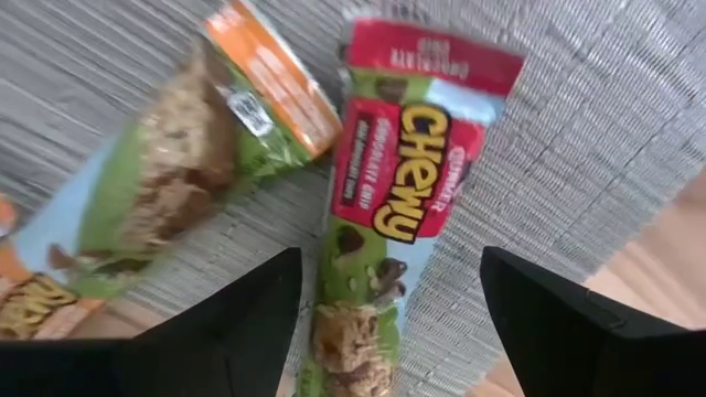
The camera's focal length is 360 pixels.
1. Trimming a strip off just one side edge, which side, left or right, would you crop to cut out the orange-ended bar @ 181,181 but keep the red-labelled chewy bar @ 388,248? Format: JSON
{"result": "left"}
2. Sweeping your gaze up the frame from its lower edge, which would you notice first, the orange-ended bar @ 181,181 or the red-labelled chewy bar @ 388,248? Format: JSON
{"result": "the red-labelled chewy bar"}
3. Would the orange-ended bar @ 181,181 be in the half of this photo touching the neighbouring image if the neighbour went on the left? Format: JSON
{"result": "yes"}
